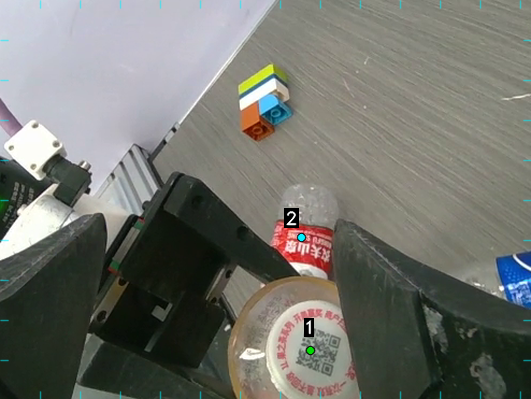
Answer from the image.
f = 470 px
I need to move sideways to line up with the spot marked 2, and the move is 0.080 metres to the right.
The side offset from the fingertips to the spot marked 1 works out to 0.028 metres to the right.
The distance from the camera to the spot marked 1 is 0.135 metres.
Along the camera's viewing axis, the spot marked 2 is 0.471 metres out.
